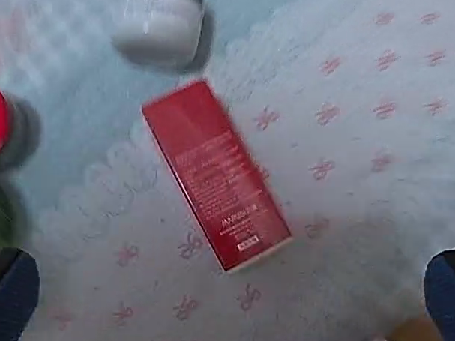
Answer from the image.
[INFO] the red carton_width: 0.040 m.
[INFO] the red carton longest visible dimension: 0.099 m.
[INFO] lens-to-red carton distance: 0.237 m.
